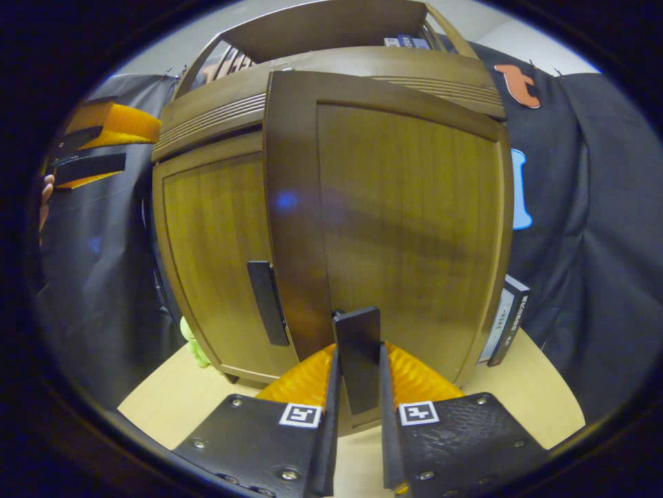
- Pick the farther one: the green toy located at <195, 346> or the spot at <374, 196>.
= green toy located at <195, 346>
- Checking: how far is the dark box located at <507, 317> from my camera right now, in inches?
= 11.7
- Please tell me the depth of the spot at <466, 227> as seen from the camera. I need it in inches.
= 6.9
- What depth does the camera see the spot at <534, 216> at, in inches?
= 16.5
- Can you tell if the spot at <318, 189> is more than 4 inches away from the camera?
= Yes.
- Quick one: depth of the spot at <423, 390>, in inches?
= 2.9
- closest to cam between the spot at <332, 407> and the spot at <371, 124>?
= spot at <332, 407>
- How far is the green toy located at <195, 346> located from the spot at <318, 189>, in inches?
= 17.1
